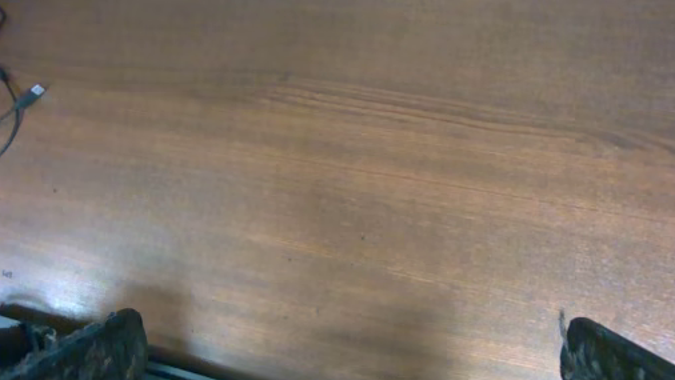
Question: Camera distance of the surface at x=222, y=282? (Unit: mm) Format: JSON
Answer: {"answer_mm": 513}

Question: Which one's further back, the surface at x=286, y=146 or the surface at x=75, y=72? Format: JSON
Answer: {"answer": "surface at x=75, y=72"}

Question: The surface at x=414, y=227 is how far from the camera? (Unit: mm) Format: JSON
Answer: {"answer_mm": 476}

